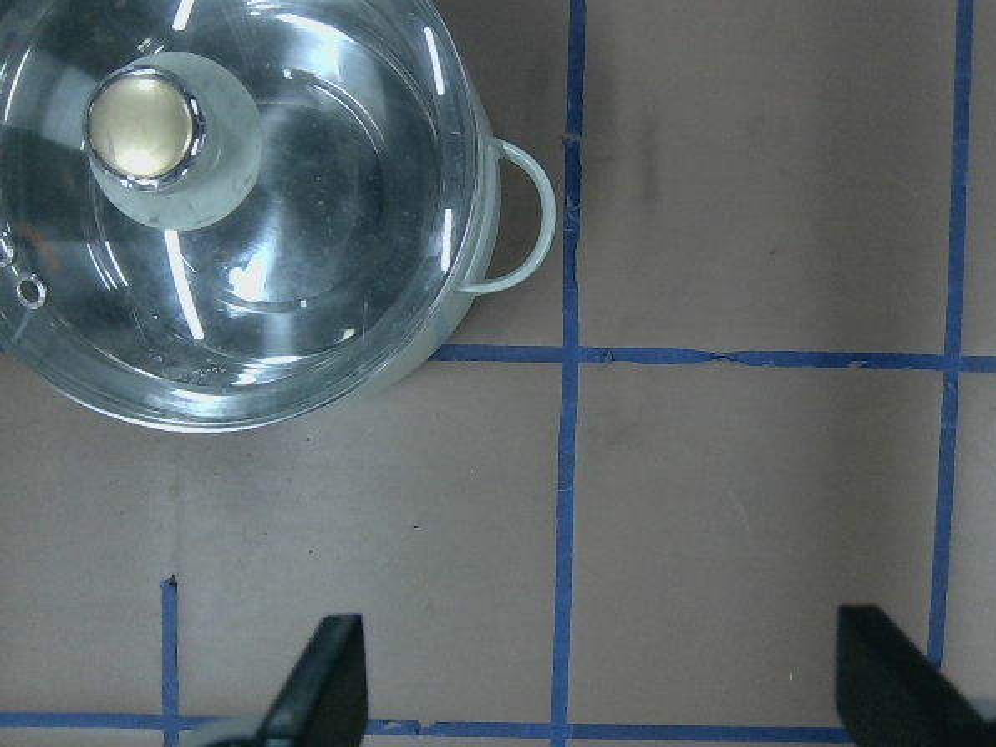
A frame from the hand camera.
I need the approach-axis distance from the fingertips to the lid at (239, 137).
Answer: 15.7 cm
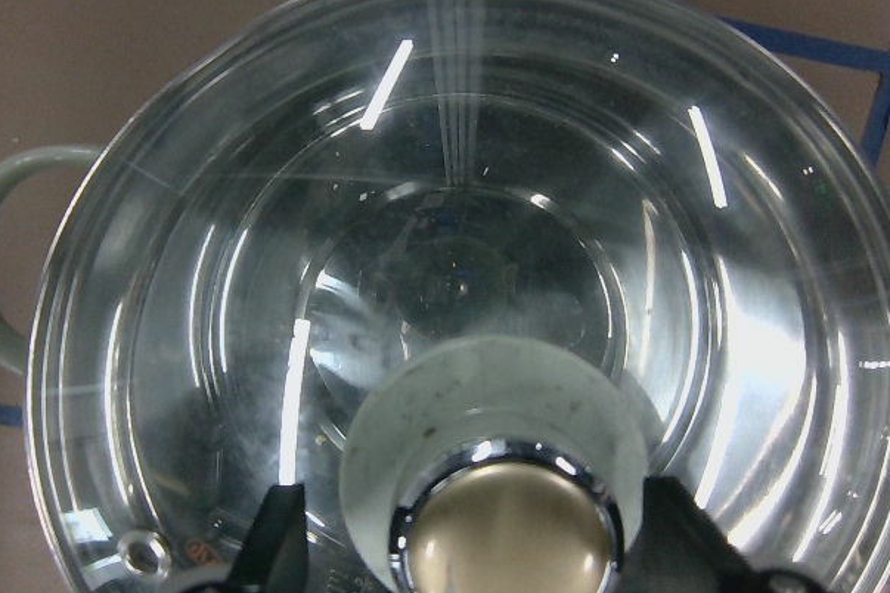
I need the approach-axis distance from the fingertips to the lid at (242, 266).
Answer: 9.6 cm
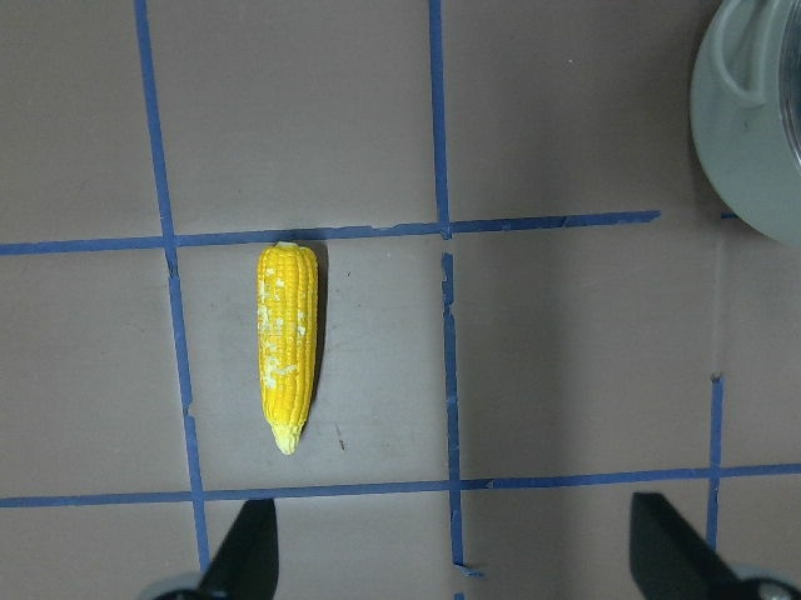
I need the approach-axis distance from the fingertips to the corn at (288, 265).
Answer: 30.6 cm
